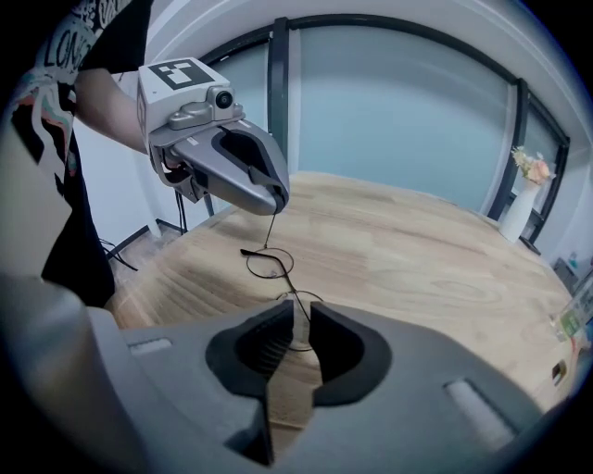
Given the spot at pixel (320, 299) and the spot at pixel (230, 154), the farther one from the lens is the spot at pixel (320, 299).
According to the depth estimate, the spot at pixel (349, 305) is 0.126 metres from the camera.
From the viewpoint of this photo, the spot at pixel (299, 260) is 0.176 metres away.
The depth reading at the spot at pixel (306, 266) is 0.168 metres.
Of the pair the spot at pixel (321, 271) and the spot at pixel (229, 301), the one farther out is the spot at pixel (321, 271).
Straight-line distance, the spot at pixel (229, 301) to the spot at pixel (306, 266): 0.094 metres.
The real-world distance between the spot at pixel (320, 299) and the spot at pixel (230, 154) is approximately 0.161 metres.
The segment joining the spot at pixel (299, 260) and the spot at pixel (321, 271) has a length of 0.031 metres.
